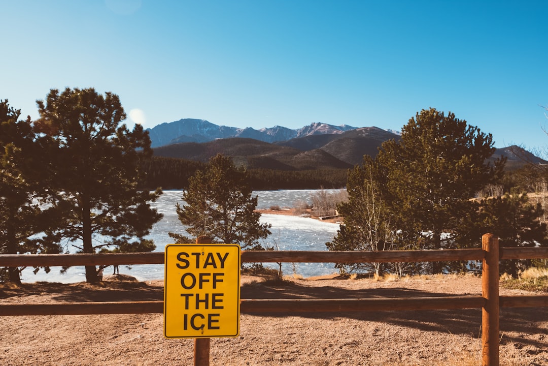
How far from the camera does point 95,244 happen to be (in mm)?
34406

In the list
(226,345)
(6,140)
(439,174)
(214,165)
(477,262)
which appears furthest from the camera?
(477,262)

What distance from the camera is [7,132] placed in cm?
1219

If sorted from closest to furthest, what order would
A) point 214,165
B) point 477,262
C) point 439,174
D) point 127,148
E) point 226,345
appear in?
point 226,345 < point 127,148 < point 439,174 < point 214,165 < point 477,262

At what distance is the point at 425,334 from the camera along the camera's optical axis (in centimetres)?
611

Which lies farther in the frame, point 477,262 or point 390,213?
point 477,262

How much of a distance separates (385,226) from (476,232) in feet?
14.6

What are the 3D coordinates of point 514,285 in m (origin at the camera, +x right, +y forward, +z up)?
(6.85, 9.63, -2.91)

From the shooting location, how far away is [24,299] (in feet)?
36.8

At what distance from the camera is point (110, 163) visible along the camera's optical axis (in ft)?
45.9

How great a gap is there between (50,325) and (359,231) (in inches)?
661

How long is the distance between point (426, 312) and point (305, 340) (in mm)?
3188

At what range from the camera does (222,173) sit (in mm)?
20469

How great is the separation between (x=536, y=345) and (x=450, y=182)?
1321 centimetres

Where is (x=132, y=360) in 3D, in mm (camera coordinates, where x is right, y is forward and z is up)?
(-2241, 5371, -2804)

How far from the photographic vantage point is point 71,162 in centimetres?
1320

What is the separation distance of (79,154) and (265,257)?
1251 cm

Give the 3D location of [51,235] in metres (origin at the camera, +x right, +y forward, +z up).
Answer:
(-9.15, 13.92, -2.16)

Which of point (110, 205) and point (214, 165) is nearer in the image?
point (110, 205)

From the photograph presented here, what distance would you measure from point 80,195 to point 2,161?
10.1 ft

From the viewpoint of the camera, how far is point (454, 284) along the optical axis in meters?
11.3

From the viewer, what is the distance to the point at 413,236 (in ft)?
62.5

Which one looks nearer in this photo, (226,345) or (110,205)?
(226,345)
